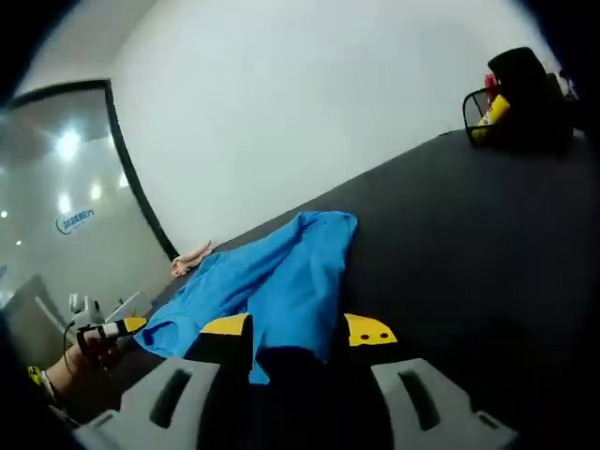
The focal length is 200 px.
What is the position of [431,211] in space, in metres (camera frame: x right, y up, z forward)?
(0.141, 0.015, 0.177)

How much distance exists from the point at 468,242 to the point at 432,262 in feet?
0.111

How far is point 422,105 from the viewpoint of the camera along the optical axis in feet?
1.458

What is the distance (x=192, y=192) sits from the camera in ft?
2.530

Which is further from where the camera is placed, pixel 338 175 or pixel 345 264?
pixel 338 175

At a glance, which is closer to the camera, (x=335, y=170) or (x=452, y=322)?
(x=452, y=322)

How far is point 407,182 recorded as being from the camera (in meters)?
0.293

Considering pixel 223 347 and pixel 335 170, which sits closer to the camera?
pixel 223 347

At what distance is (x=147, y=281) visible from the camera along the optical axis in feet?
2.517

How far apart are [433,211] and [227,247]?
0.665 meters

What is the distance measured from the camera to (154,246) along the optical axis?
34.43 inches

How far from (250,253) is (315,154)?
422 millimetres

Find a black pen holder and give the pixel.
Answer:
(514,99)

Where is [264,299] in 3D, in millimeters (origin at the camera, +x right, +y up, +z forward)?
(-36, -77, 192)

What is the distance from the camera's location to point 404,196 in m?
0.253

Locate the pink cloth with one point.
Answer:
(192, 255)

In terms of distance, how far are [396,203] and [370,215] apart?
4.0cm

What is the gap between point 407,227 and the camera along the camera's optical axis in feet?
0.594

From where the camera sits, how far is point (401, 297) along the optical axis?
4.36 inches
